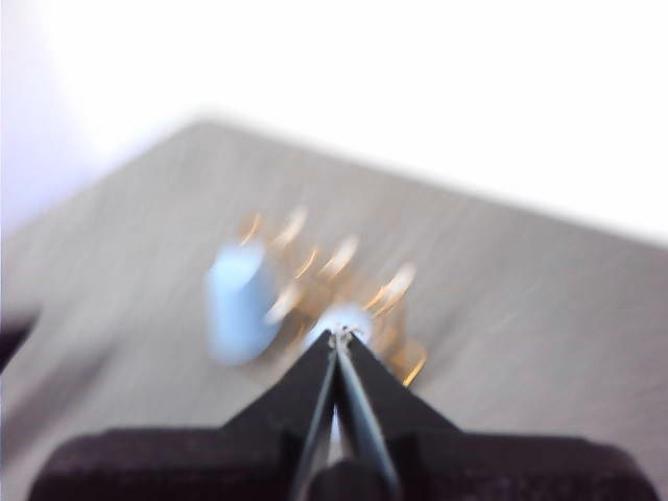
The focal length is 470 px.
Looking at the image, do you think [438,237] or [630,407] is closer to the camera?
[630,407]

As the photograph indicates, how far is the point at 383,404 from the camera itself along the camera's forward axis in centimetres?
8.9

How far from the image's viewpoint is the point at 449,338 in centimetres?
62.6

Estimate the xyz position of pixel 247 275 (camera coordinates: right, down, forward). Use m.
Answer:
(-0.104, 0.029, 0.518)

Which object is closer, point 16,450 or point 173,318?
point 16,450

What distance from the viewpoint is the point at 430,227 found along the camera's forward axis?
785 mm

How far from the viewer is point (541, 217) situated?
785 millimetres

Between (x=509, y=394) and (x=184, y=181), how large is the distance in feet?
2.24

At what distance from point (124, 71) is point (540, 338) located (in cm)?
95.6

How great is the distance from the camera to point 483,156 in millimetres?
831

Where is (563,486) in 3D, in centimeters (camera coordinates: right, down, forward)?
(2.5, 2.7, 5.4)

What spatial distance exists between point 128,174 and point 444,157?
614 millimetres

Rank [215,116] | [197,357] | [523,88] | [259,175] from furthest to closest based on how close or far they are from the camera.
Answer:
1. [215,116]
2. [259,175]
3. [523,88]
4. [197,357]

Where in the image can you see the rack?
(344, 261)

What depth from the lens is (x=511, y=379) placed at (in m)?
0.58

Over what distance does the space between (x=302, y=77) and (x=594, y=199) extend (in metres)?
0.58

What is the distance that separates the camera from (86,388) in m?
0.60

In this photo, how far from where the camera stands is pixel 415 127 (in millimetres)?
872
